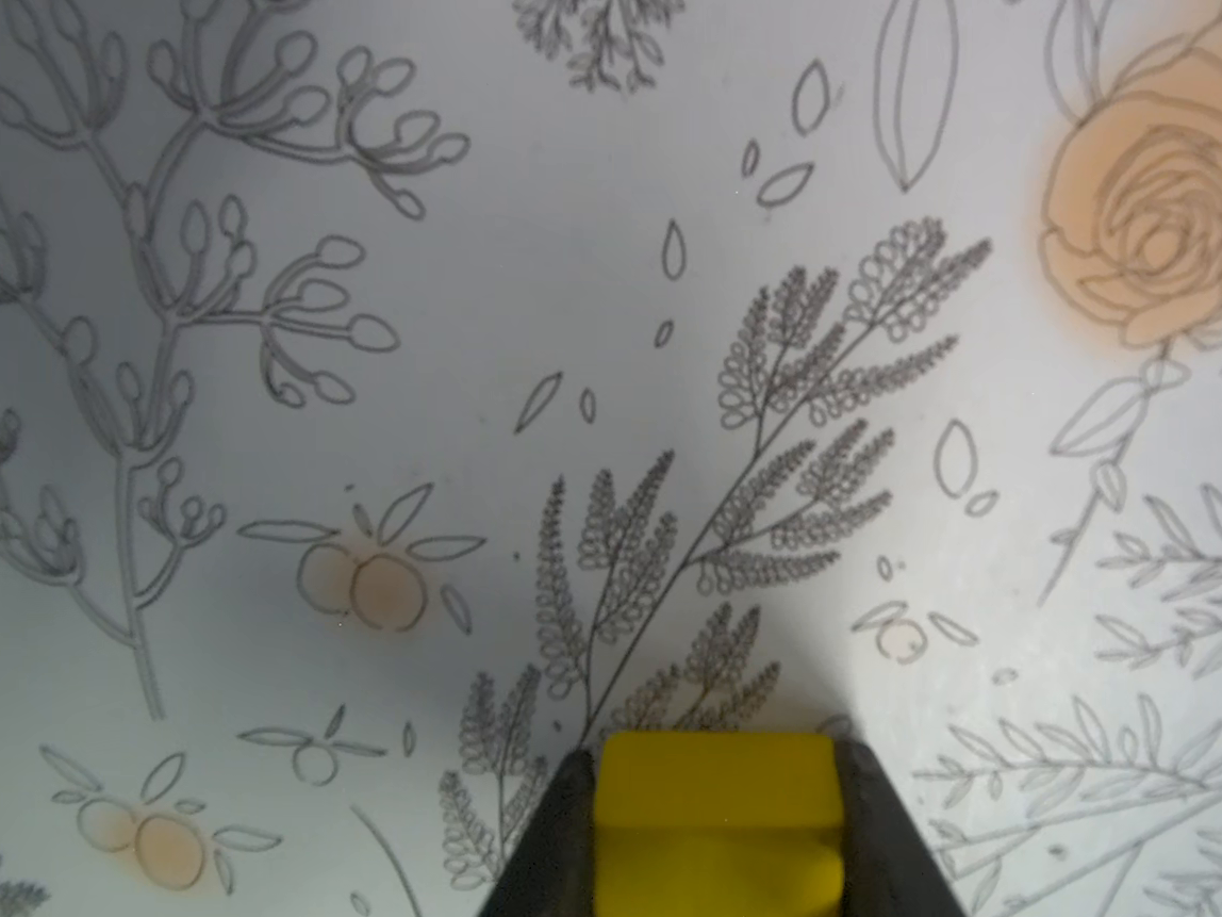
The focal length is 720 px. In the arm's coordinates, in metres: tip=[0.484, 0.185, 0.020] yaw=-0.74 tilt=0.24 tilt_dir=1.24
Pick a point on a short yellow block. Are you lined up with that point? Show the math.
Short yellow block: at (717, 842)
Where the gripper would land: (713, 788)
Error right in the picture ≈ 0.002 m
Error up in the picture ≈ 0.004 m
Picture right, in the arm's axes = (cos(yaw), sin(yaw)) = (cos(-0.74), sin(-0.74)) = (0.738, -0.674)
Picture up, in the arm's axes = (-sin(yaw), cos(yaw)) = (0.674, 0.738)
Move = error right × picture right + error up × picture up = 0.002 × (0.738, -0.674) + 0.004 × (0.674, 0.738) = (0.004, 0.002) m
Target = tip + move = (0.484, 0.185) + (0.004, 0.002) = (0.488, 0.187) m
Distance to move = √(0.004² + 0.002²) = 0.004 m
Lined up (within 0.02 m)? 0.004 < 0.02, so yes
